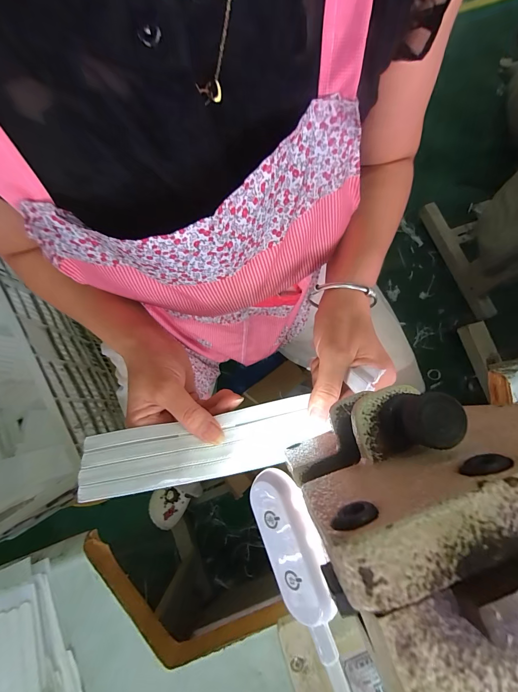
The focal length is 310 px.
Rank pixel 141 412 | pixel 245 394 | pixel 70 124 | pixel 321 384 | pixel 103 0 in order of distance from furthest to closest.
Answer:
1. pixel 245 394
2. pixel 141 412
3. pixel 321 384
4. pixel 70 124
5. pixel 103 0

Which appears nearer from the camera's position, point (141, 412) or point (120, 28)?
point (120, 28)

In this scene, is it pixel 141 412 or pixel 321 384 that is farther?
pixel 141 412

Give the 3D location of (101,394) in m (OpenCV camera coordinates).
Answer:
(-0.379, 0.118, 0.737)

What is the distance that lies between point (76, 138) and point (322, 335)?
0.21 metres

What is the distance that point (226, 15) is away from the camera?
15.7 centimetres

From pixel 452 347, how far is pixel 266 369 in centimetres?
73.3

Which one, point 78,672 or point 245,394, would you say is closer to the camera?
point 78,672

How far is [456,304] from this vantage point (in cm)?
116.6

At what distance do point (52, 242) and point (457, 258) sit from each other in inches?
52.92

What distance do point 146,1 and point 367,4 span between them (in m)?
0.12

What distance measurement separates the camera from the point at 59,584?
0.35 meters

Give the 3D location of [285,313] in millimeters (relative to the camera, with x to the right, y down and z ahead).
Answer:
(40, -49, 460)

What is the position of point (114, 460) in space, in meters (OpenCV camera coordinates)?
(-0.121, 0.096, 0.256)

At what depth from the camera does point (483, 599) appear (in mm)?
44

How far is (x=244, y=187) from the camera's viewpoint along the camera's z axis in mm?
191

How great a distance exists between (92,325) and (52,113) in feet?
0.61

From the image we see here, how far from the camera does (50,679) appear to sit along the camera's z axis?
319 mm

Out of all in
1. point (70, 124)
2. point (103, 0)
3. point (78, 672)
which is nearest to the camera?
point (103, 0)

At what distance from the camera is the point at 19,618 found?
327mm

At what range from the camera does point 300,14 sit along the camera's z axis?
0.17 m

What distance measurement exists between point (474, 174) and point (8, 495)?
216.7 centimetres

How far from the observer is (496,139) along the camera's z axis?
1.43 metres
